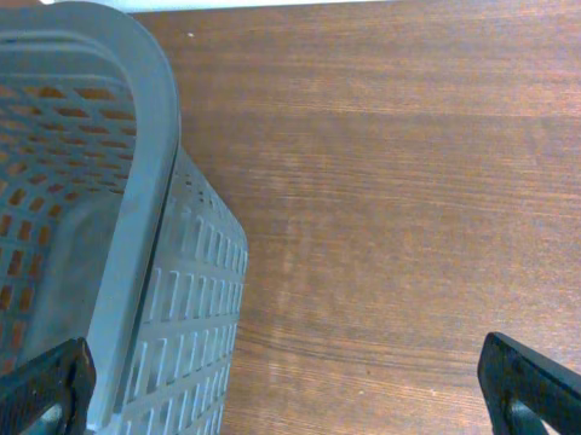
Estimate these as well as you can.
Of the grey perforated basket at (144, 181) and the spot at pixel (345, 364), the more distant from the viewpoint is the spot at pixel (345, 364).
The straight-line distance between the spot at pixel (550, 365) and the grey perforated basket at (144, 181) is 13.8 centimetres.
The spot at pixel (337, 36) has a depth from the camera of 47.5 centimetres.
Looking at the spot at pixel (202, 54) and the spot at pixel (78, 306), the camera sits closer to the spot at pixel (78, 306).
